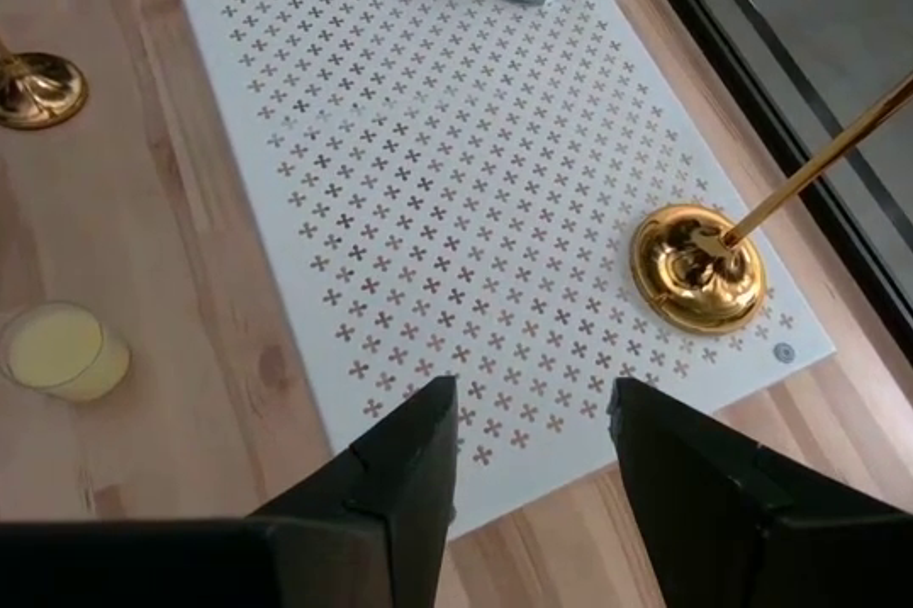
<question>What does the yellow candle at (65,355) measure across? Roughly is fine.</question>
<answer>About 5 centimetres</answer>
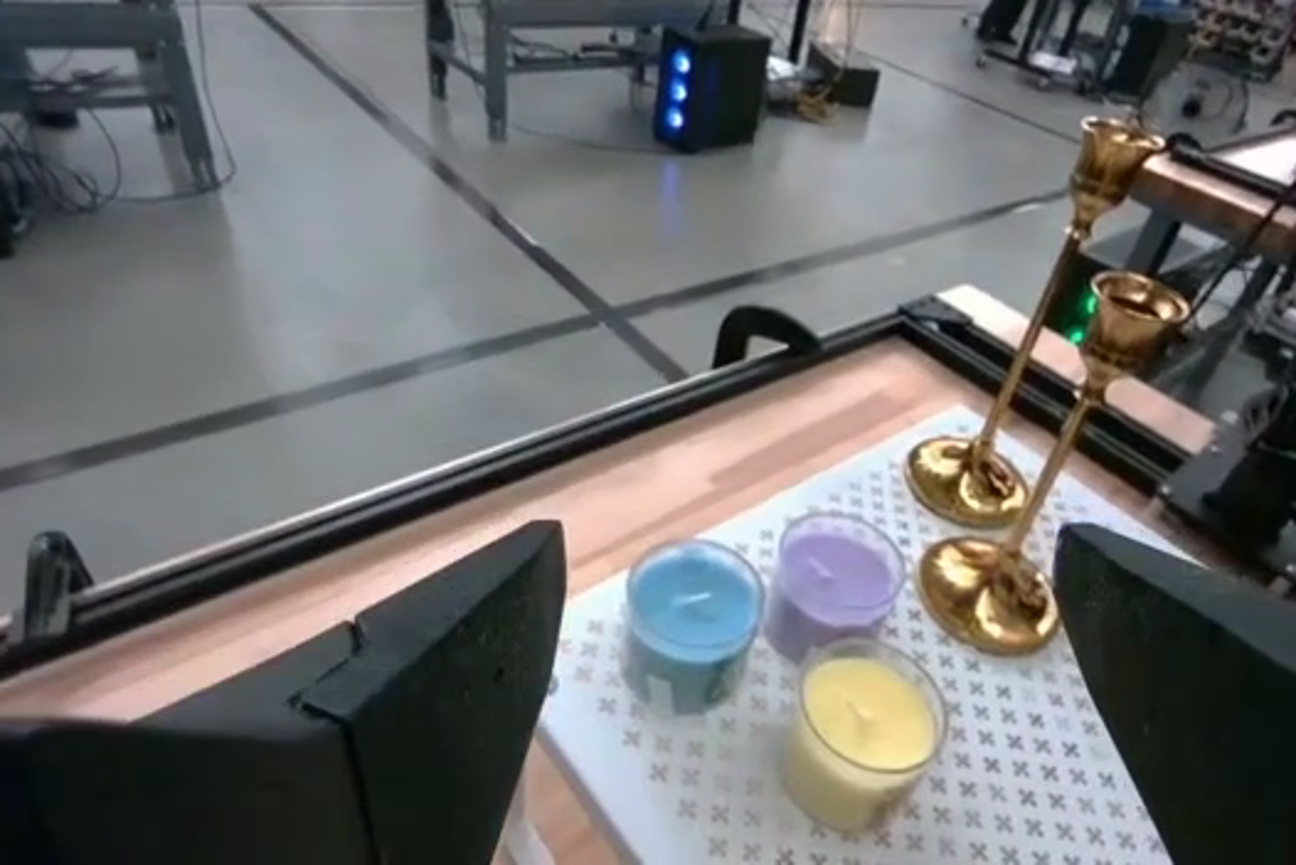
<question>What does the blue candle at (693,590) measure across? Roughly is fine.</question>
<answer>About 5 centimetres</answer>
